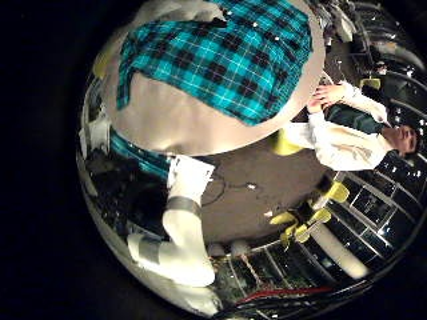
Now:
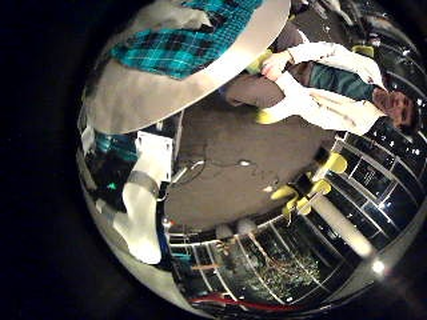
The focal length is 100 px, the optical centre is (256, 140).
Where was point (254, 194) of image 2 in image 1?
[254, 217]
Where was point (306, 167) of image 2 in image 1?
[308, 195]
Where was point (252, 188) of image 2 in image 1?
[254, 212]
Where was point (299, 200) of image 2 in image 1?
[298, 227]
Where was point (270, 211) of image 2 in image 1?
[266, 235]
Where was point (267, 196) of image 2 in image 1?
[267, 221]
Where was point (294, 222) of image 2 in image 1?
[290, 248]
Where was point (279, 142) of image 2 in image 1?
[287, 169]
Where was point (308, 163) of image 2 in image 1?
[311, 191]
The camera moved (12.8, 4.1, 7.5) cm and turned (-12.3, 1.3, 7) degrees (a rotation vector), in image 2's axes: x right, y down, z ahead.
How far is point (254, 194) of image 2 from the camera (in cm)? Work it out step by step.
Match in image 1: (254, 217)
Lens distortion: too large to triangulate
Estimated depth ≈ 189.7 cm
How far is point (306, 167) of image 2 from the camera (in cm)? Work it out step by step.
Match in image 1: (308, 195)
Lens distortion: too large to triangulate
Estimated depth ≈ 241.0 cm
